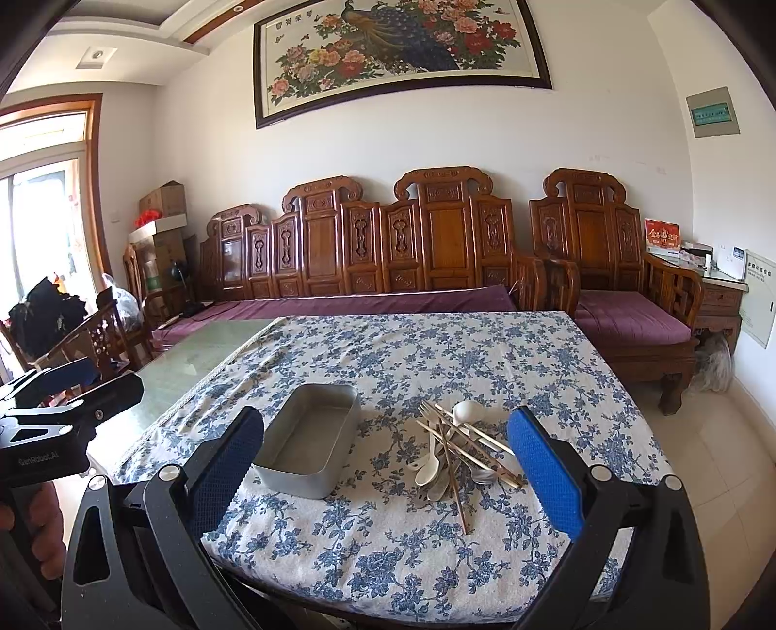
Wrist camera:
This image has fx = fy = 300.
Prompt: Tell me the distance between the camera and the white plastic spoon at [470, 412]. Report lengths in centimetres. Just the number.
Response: 44.2

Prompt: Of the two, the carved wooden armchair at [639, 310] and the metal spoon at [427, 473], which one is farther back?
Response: carved wooden armchair

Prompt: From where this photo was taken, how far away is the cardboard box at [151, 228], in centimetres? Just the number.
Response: 152.3

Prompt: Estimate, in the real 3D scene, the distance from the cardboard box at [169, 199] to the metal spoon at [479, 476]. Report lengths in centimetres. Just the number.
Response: 250.8

